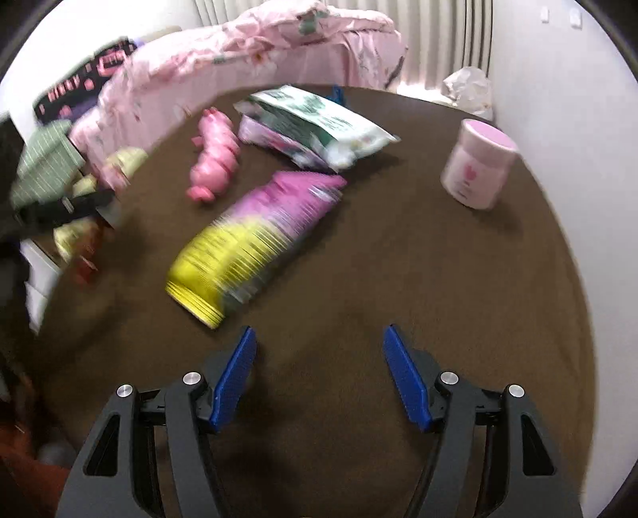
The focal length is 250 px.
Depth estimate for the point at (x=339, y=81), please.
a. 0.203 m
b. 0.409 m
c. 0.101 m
b
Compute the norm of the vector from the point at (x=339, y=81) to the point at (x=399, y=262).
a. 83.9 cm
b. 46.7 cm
b
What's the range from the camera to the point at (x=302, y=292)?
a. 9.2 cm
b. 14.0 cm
b
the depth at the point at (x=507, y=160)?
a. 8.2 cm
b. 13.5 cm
b
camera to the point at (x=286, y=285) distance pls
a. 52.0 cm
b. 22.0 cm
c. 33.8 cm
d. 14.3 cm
d
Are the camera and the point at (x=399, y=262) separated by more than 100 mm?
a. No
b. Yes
b
